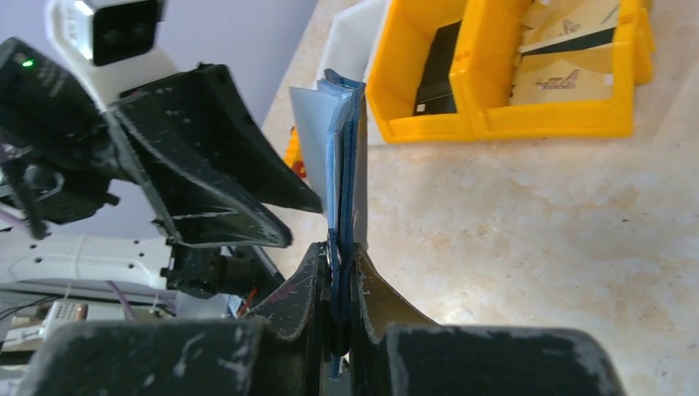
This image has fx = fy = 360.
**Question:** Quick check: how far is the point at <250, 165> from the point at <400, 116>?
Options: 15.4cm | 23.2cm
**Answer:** 23.2cm

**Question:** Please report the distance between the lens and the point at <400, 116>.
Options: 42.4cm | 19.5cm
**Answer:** 42.4cm

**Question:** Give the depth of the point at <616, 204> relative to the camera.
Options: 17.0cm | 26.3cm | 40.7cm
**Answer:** 26.3cm

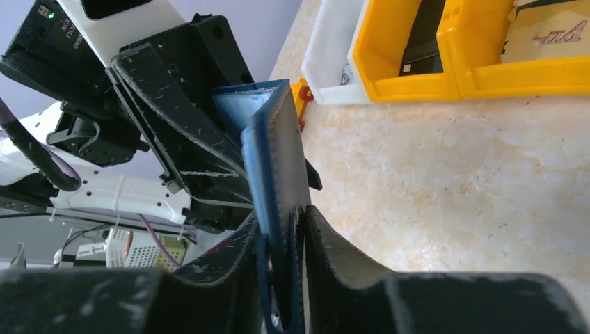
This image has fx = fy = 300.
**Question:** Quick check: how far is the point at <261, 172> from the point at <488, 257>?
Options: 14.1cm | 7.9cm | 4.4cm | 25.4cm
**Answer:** 25.4cm

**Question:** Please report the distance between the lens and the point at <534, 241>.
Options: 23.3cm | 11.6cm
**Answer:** 23.3cm

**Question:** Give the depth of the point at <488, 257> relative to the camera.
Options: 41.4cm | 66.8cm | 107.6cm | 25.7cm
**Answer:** 25.7cm

